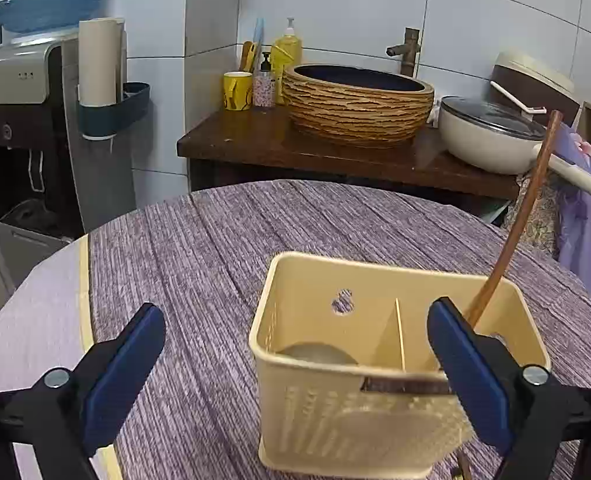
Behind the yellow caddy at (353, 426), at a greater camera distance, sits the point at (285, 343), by 53 millimeters.
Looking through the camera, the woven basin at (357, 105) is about 689 millimeters away.
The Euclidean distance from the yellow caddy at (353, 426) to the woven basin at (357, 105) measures 648 millimeters.
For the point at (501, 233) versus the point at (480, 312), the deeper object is the point at (501, 233).
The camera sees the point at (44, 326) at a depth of 292 millimeters.
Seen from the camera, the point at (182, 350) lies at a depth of 309 millimeters.
